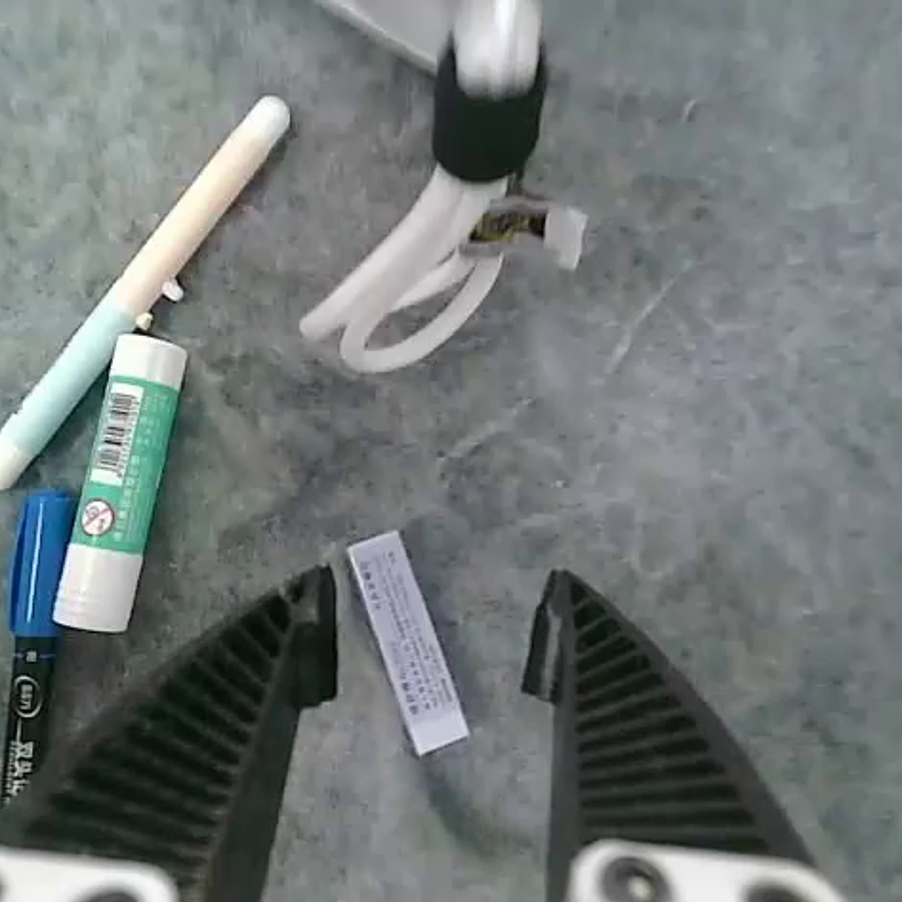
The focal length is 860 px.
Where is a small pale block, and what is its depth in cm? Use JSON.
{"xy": [407, 641], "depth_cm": 25.1}
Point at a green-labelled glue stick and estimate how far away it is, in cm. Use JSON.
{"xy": [123, 481], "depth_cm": 24.3}
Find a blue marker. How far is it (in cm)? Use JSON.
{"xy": [31, 649], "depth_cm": 24.0}
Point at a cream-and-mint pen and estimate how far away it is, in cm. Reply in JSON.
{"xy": [142, 285], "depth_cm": 26.4}
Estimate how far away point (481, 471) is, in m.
0.27
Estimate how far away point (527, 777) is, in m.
0.25
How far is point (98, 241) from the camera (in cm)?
27.7
